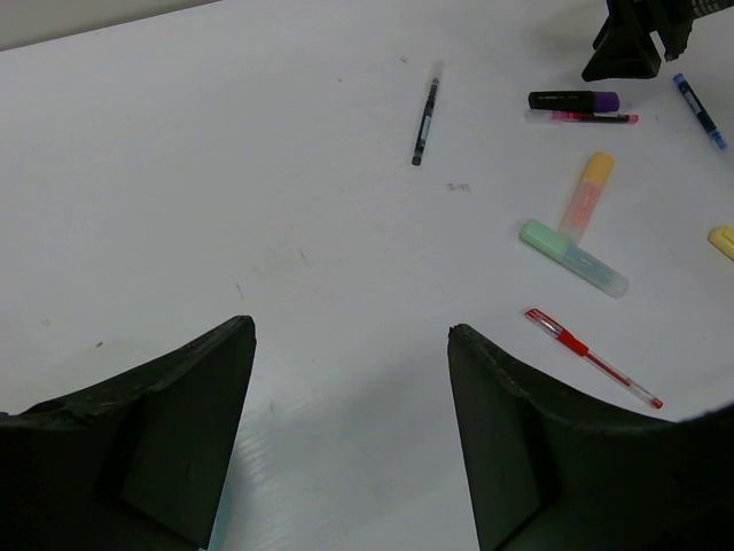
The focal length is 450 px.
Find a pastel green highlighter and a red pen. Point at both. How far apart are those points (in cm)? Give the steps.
Pastel green highlighter: pixel (536, 234), depth ~ 44.0 cm
Red pen: pixel (533, 315), depth ~ 42.2 cm
Gap across the image ~ 7.8 cm
Depth gap = 44.0 - 42.2 = 1.8 cm
Straight-line distance = sqrt(gap across the image**2 + depth gap**2) = sqrt(7.8**2 + 1.8**2) = 8.0 cm
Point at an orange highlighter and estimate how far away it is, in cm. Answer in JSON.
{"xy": [587, 194], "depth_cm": 47.4}
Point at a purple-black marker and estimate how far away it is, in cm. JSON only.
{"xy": [579, 102], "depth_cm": 50.7}
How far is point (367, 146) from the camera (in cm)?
46.2
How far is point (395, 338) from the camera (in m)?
0.399
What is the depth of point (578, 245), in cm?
46.0
